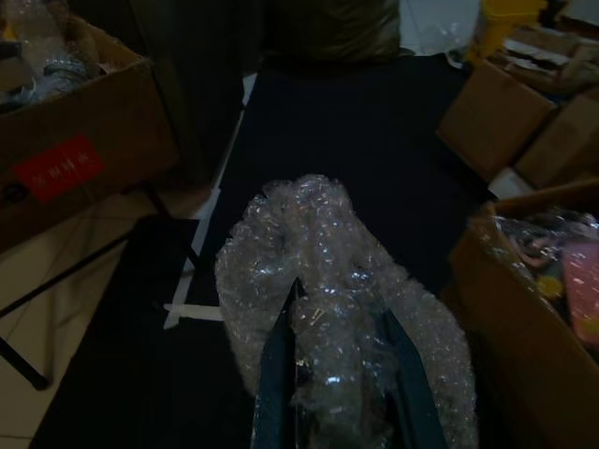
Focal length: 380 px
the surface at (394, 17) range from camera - 1.452 m
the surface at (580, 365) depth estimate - 0.481 m
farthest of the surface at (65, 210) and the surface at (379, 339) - the surface at (65, 210)
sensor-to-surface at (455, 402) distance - 0.103 m
